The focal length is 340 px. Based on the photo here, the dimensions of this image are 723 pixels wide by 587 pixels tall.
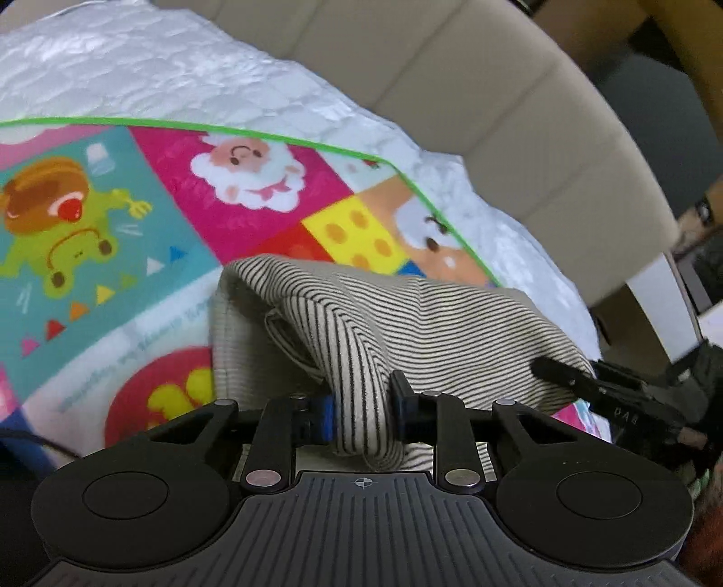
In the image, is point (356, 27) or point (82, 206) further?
point (356, 27)

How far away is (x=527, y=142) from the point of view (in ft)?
1.599

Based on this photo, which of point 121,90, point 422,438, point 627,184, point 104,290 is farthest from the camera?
point 627,184

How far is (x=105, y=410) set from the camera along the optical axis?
0.145m

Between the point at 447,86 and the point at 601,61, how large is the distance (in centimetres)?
65.6

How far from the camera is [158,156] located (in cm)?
24.3

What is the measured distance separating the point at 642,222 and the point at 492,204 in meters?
0.351

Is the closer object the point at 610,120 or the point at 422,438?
the point at 422,438

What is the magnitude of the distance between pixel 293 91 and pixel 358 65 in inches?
5.02

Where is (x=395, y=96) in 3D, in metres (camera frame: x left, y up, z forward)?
(-0.053, 0.332, 0.484)

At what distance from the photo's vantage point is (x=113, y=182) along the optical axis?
0.208 metres

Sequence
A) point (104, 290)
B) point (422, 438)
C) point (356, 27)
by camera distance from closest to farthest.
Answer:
point (422, 438), point (104, 290), point (356, 27)

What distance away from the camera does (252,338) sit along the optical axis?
0.566 ft

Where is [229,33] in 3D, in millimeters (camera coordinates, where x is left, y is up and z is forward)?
(235, 468, 424)

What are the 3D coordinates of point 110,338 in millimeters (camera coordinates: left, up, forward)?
(155, -24, 166)

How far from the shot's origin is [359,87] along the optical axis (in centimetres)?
48.4

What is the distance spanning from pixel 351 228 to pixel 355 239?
0.012 metres

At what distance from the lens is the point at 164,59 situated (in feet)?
1.003

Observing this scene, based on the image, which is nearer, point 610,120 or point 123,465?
point 123,465

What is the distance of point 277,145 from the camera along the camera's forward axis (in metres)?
0.329

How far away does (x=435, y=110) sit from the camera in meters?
0.488

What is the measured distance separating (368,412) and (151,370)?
0.141 meters

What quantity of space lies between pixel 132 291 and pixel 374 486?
8.07 inches
